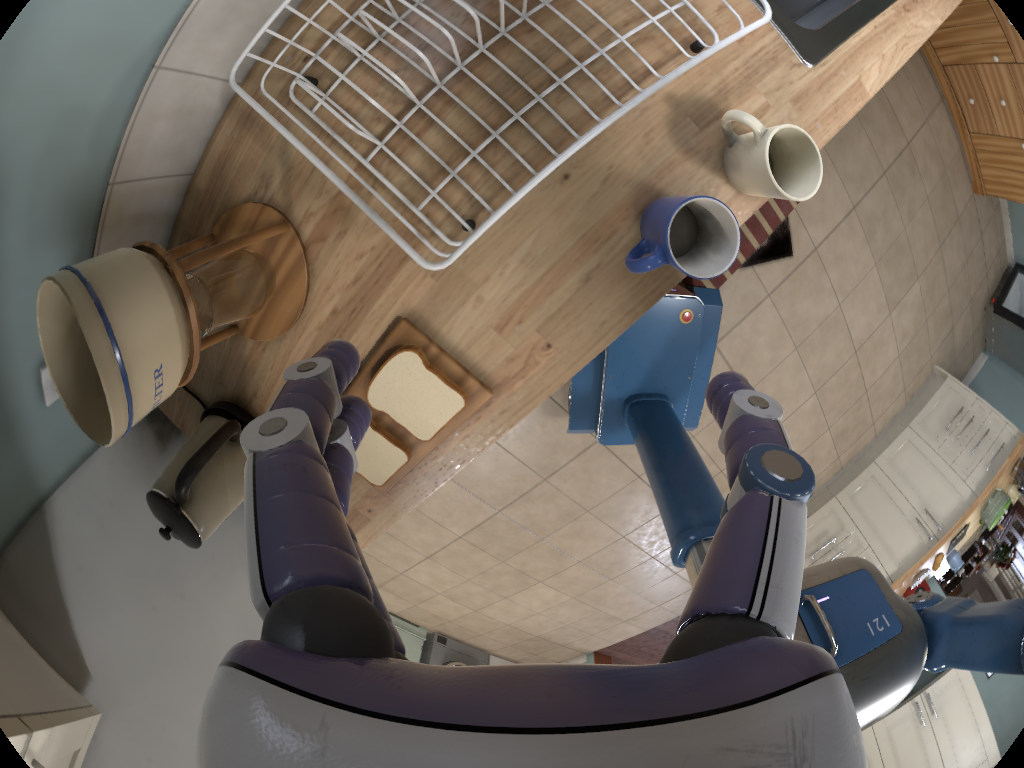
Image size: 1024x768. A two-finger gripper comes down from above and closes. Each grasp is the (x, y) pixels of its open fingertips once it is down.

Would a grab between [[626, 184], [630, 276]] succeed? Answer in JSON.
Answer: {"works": false, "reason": "slips"}

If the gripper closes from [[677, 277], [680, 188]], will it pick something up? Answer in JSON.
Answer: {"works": true}

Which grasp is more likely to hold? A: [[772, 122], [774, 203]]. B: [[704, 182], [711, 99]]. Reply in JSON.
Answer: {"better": "A", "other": "misses"}

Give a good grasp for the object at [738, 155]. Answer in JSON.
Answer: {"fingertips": [[763, 199], [771, 121]]}

